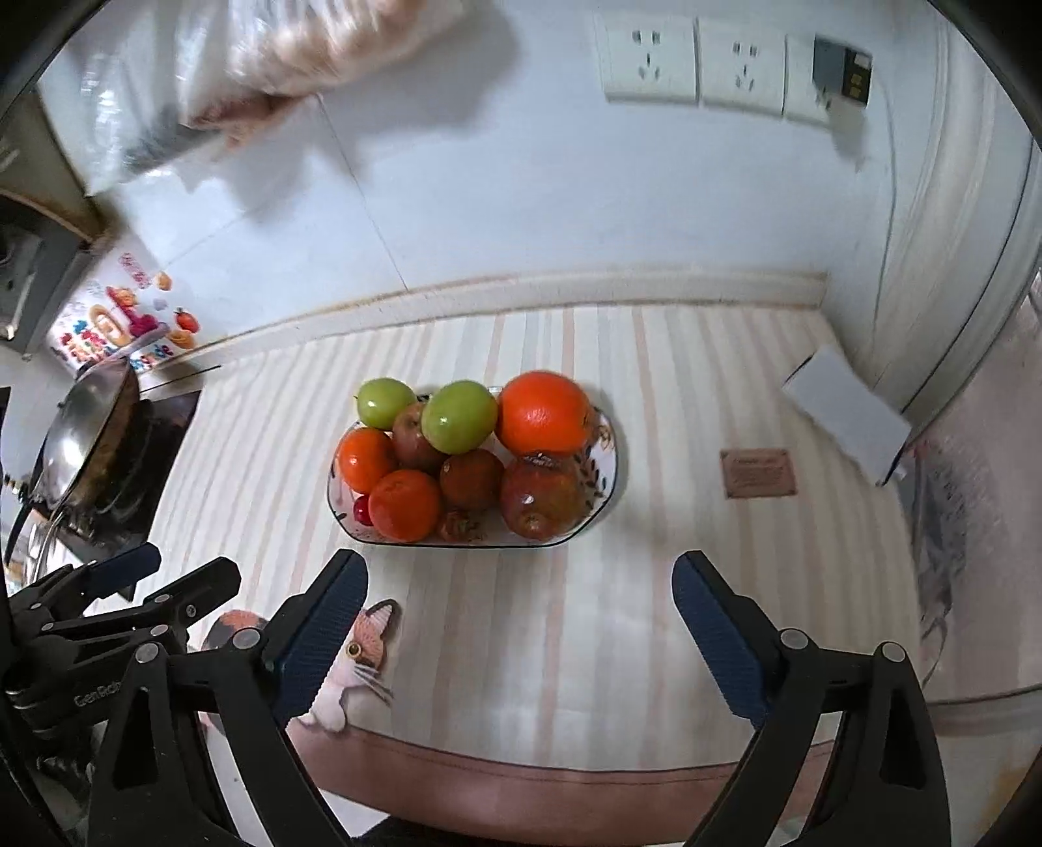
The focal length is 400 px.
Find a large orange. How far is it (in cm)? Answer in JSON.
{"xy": [544, 413], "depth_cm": 30.7}
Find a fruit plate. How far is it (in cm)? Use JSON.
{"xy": [598, 462], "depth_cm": 34.2}
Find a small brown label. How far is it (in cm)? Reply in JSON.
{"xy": [750, 472], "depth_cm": 32.8}
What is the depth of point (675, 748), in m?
0.222
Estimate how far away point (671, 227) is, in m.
0.378
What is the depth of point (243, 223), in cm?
37.3
